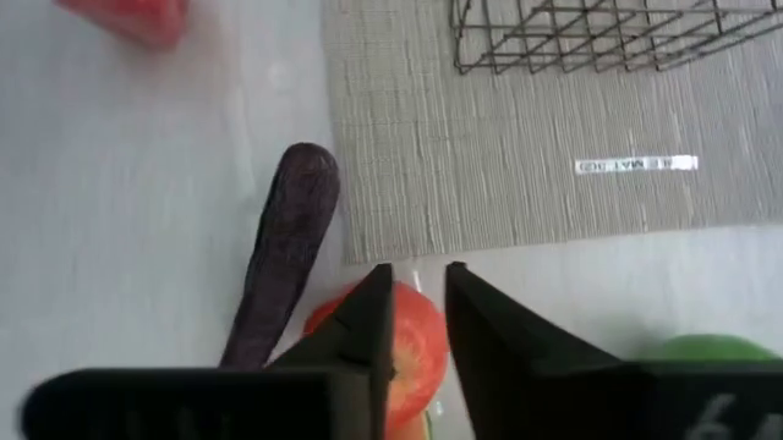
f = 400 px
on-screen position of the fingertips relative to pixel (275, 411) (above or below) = above
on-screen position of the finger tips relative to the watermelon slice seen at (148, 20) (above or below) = below
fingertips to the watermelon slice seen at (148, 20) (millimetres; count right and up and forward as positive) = (-134, +79, +127)
